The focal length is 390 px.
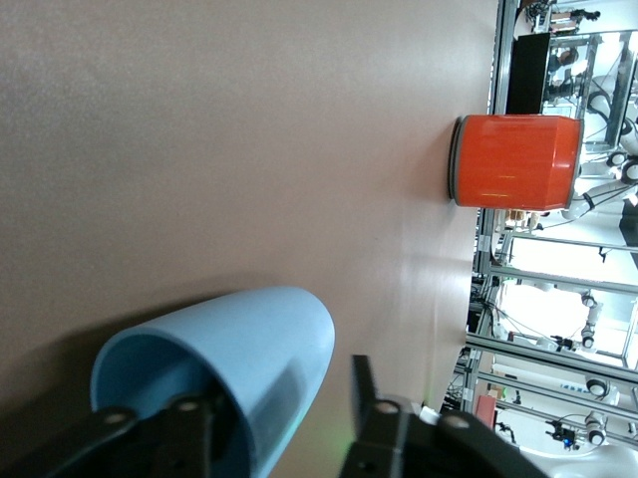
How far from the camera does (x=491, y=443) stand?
10.1 centimetres

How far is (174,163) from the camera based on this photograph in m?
0.176

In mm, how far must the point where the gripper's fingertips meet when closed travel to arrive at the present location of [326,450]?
253

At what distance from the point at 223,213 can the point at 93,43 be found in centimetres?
9.5

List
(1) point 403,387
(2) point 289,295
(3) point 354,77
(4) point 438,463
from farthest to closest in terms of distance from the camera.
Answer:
(1) point 403,387, (3) point 354,77, (2) point 289,295, (4) point 438,463

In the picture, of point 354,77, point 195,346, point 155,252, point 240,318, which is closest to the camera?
point 195,346

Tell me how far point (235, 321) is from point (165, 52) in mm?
118

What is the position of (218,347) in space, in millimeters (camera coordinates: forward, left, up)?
(129, 35, -35)

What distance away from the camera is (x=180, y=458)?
0.089m

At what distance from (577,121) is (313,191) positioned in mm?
586

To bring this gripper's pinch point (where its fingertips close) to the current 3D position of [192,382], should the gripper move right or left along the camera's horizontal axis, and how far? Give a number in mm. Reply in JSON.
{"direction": "left", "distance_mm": 52}

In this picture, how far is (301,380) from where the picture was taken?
0.521 feet

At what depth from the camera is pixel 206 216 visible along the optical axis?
198 millimetres

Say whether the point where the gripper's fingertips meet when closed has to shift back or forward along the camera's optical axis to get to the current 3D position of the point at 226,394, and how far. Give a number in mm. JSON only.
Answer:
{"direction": "back", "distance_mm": 31}

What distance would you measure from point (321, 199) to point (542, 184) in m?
0.516

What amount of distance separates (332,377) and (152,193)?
0.262 metres

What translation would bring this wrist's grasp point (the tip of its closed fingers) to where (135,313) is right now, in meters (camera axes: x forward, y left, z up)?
(0.002, 0.071, 0.032)

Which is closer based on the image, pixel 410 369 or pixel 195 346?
pixel 195 346

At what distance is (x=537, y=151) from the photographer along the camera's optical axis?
2.107ft

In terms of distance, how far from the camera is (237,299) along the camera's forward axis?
0.170m

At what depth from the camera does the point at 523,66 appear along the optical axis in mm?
1566

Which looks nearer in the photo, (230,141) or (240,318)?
(240,318)

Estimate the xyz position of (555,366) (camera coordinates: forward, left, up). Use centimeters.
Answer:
(126.7, -77.3, -40.9)

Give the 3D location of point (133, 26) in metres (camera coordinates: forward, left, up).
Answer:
(0.150, 0.074, 0.085)

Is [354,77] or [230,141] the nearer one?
[230,141]

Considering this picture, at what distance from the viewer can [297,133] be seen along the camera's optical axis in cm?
26.2

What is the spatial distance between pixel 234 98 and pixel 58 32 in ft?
0.288
